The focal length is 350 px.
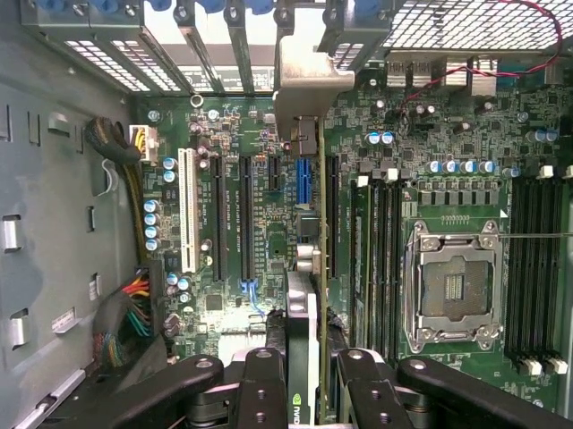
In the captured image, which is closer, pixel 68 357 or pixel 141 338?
pixel 68 357

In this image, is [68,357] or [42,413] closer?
[42,413]

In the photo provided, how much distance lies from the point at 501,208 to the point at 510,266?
0.045 m

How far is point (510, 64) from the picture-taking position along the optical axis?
0.788 feet

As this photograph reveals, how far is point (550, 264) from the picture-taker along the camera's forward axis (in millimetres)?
269

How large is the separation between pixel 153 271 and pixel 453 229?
0.220 metres

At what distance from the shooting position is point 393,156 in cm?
25.9

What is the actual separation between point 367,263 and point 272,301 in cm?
7.6

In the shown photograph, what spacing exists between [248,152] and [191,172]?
43 mm

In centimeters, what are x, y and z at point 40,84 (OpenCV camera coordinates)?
(-10.7, -5.9, 15.3)

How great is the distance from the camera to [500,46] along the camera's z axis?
216 mm

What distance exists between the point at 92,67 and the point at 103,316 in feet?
0.443

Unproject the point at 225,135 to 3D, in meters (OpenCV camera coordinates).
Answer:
(-0.043, -0.060, 0.252)

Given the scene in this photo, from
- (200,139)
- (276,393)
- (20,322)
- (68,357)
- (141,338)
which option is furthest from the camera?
(200,139)

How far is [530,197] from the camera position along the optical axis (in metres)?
0.261

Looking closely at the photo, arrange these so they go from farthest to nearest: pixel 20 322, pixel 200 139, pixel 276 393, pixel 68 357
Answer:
pixel 200 139 → pixel 68 357 → pixel 20 322 → pixel 276 393

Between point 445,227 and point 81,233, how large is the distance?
0.792 feet

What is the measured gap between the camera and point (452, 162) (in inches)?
9.92

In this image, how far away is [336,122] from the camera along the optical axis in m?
0.255

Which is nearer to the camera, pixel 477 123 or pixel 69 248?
pixel 69 248

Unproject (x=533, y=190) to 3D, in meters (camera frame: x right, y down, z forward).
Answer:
(0.186, -0.021, 0.262)

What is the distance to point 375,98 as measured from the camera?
254 mm

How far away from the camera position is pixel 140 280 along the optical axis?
0.755ft
